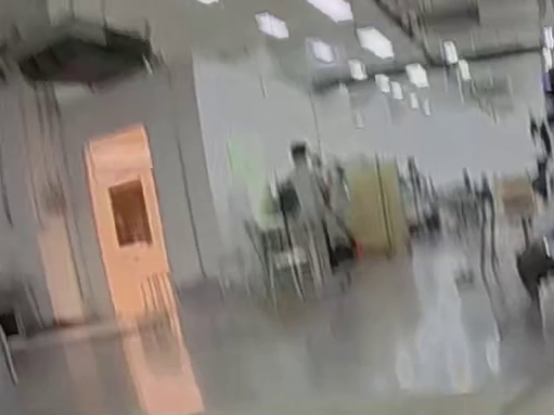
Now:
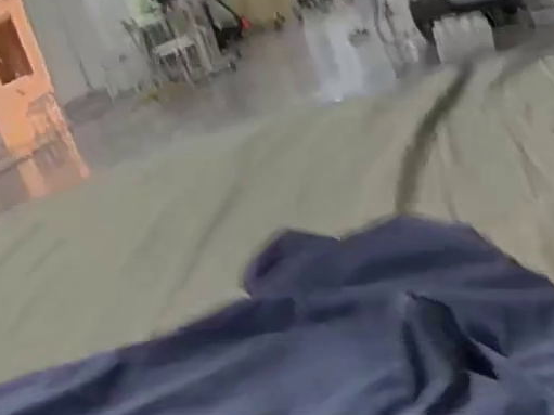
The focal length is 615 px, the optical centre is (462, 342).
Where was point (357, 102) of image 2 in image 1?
[483, 400]
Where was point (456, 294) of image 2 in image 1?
out of view
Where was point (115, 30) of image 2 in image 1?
[236, 227]
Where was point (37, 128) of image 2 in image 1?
[148, 302]
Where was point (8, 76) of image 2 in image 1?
[126, 239]
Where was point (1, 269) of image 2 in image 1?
out of view
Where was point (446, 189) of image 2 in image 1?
out of view
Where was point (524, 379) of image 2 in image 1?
out of view
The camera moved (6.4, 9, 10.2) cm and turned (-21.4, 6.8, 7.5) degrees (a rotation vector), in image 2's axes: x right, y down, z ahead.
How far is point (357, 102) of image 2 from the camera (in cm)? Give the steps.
Same point in image 1: (483, 400)
Lens distortion: too large to triangulate
Depth ≈ 86.4 cm
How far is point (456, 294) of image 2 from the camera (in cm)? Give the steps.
Same point in image 1: out of view, so can't triangulate
Depth ≈ 36.4 cm
